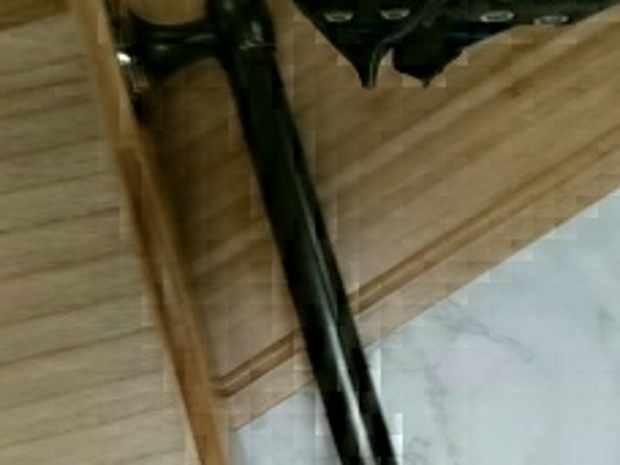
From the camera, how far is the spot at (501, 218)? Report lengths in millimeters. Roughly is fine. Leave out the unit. 401
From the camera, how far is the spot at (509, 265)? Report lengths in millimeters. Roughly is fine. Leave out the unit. 411
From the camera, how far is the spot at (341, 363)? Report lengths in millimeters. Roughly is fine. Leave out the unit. 343
